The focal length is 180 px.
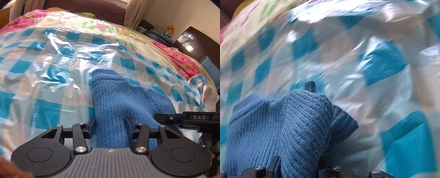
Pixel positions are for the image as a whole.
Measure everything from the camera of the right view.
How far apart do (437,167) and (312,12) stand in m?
0.342

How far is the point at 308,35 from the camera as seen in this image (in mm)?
320

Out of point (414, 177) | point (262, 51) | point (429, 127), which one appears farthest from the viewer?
point (262, 51)

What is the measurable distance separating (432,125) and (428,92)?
3.5 centimetres

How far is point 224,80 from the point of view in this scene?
0.445 m

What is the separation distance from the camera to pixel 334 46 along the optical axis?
0.272 meters

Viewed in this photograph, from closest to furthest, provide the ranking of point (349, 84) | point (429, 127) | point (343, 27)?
point (429, 127) → point (349, 84) → point (343, 27)

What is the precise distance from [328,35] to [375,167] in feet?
0.707

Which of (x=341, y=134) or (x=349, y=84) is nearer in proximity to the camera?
(x=341, y=134)

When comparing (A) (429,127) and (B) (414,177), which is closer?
(B) (414,177)

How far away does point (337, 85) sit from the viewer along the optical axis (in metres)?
0.227

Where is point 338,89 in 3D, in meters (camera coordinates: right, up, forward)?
(0.010, 0.000, 0.224)

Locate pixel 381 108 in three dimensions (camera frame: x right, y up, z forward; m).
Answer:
(0.052, -0.018, 0.176)

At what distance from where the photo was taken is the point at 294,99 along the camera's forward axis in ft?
0.471

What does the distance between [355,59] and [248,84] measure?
25.3 cm

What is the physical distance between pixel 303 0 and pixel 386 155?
1.321 feet

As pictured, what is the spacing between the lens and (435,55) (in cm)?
17.2

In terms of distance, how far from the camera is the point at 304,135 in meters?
0.113

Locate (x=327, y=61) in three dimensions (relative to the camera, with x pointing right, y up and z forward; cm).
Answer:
(-0.3, 4.1, 26.5)

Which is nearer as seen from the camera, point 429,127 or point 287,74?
point 429,127

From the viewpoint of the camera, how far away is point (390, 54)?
0.207m

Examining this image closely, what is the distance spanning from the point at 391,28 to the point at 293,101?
0.164 metres

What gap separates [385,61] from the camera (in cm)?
20.6
